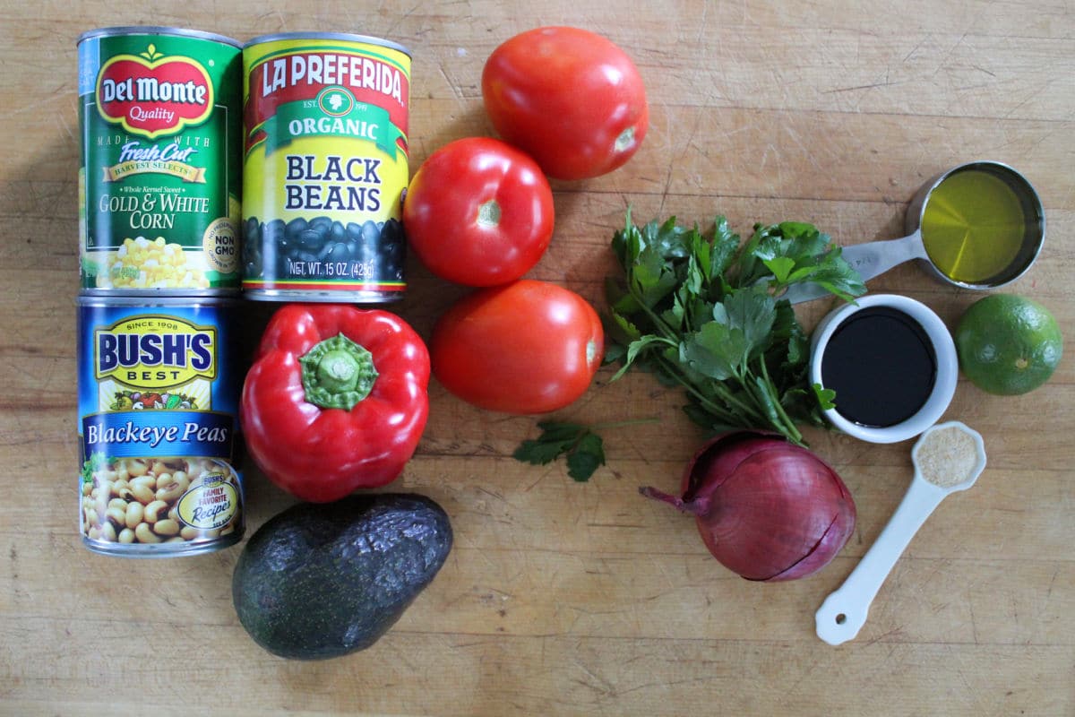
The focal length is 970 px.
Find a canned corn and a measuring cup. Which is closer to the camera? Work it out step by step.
Canned corn: pixel (158, 160), depth ≈ 37.7 cm
Measuring cup: pixel (915, 243), depth ≈ 44.3 cm
Comparison: 37.7 < 44.3
Closer: canned corn
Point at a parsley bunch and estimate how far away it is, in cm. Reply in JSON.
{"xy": [724, 317], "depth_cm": 40.4}
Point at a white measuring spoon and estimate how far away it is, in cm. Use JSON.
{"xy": [902, 524], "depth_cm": 46.0}
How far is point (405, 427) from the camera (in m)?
0.38
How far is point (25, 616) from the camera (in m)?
0.45
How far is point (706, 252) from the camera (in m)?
0.41
